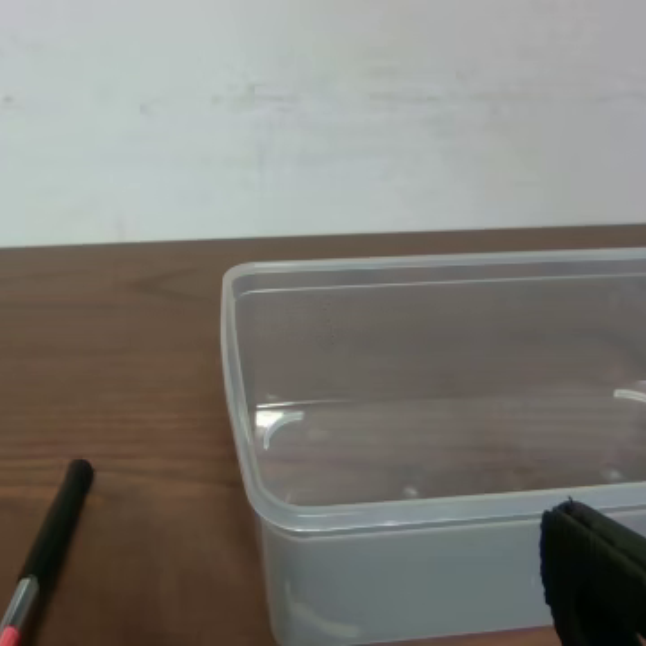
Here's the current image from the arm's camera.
If the hand keeps moving straight where it points, how far until the fingertips are level with the container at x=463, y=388?
1. 624 mm
2. 265 mm
3. 407 mm
2
How far sideways must you move the gripper to be aligned with the container?
1. 140 mm right
2. 140 mm left
1
